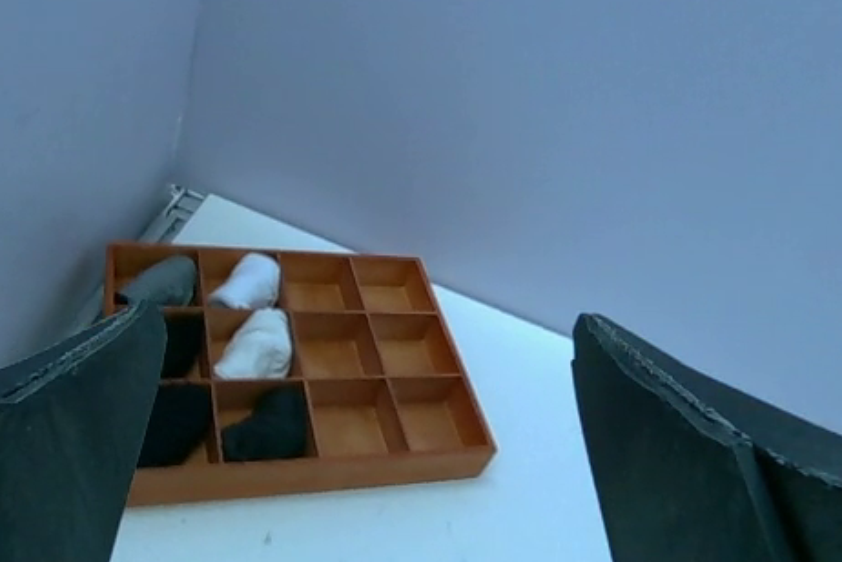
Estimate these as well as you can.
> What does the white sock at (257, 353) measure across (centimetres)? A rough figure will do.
Around 6 cm.
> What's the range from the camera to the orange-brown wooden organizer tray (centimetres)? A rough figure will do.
Around 68 cm.
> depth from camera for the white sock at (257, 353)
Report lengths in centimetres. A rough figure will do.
Around 67 cm.
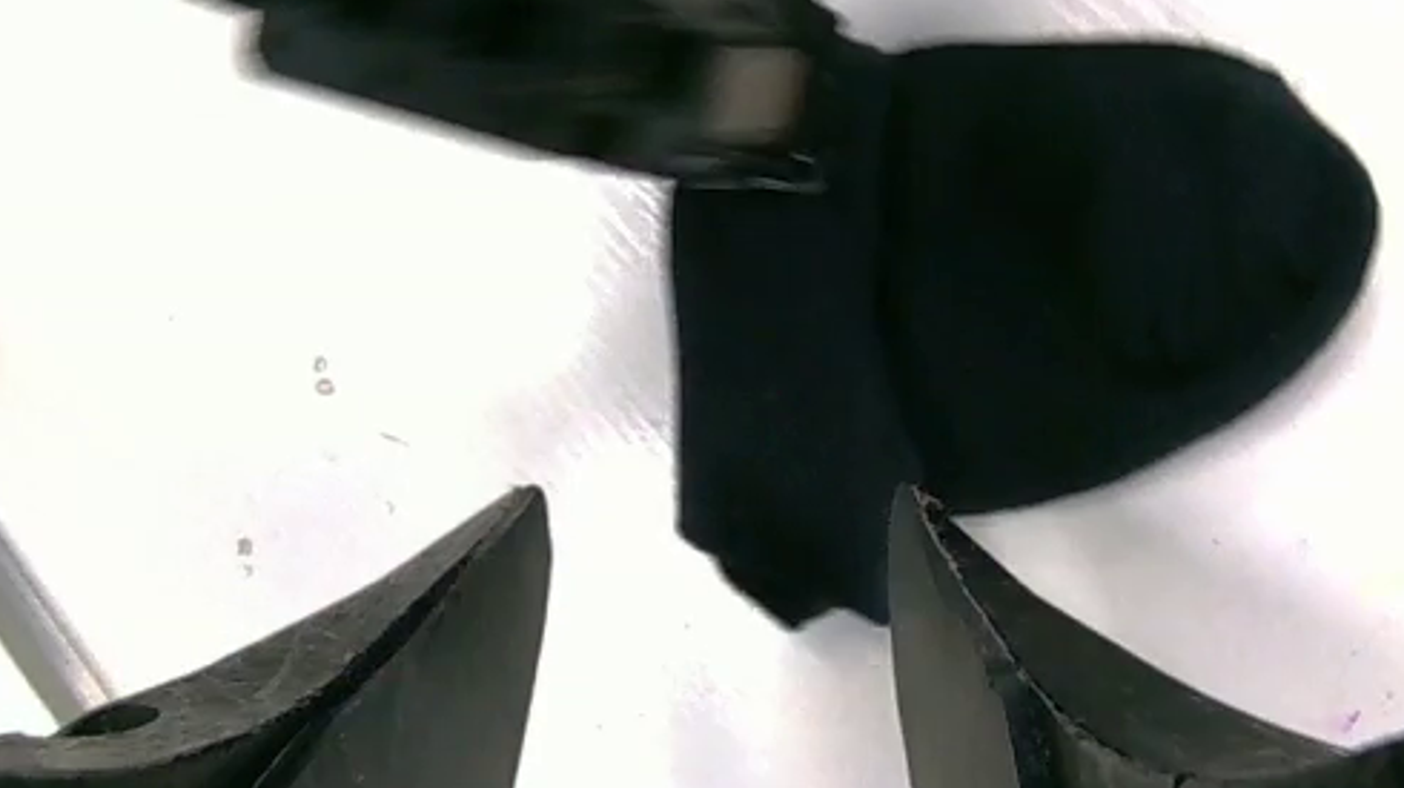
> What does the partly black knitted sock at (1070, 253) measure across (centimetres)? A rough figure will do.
Around 12 cm.
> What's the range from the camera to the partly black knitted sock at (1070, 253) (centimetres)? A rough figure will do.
Around 20 cm.
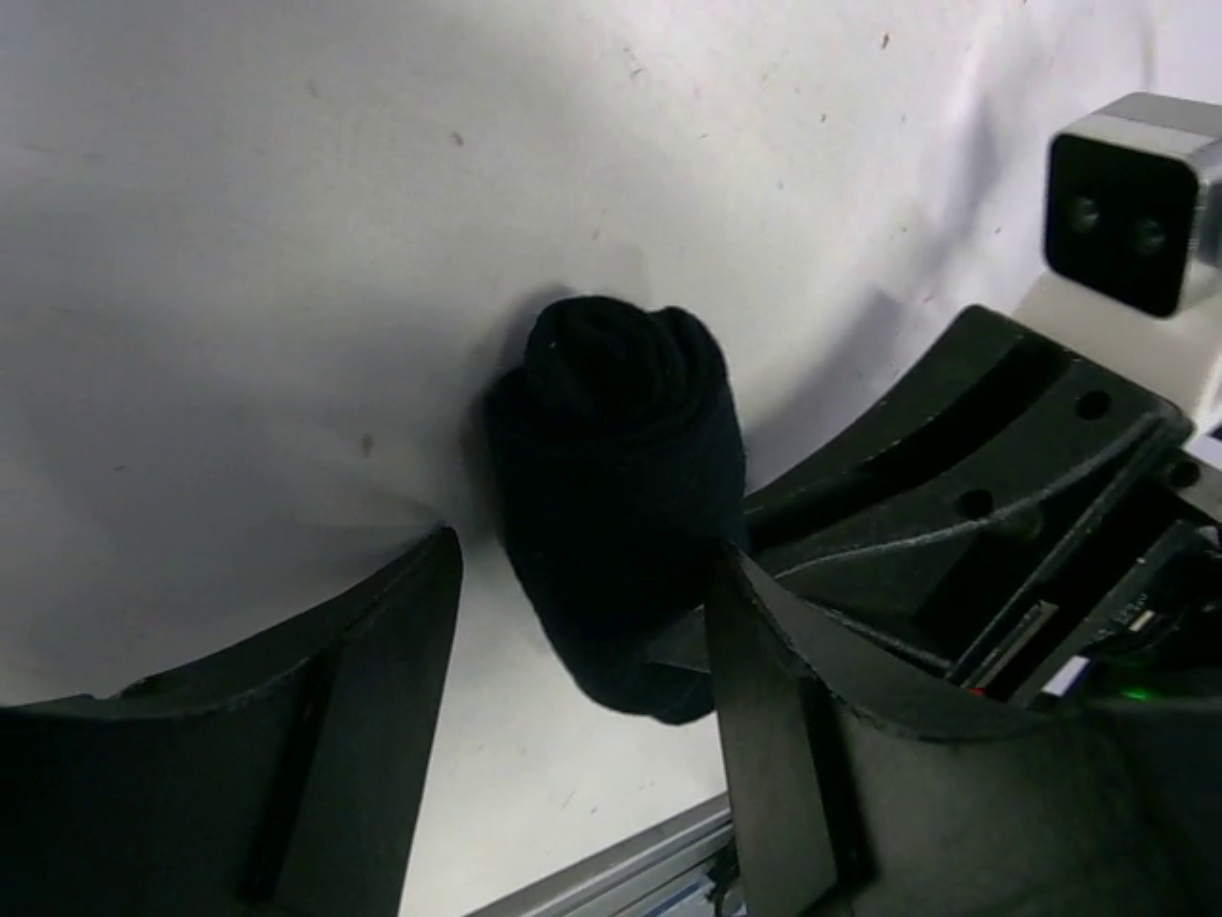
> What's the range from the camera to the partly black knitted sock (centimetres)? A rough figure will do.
Around 13 cm.
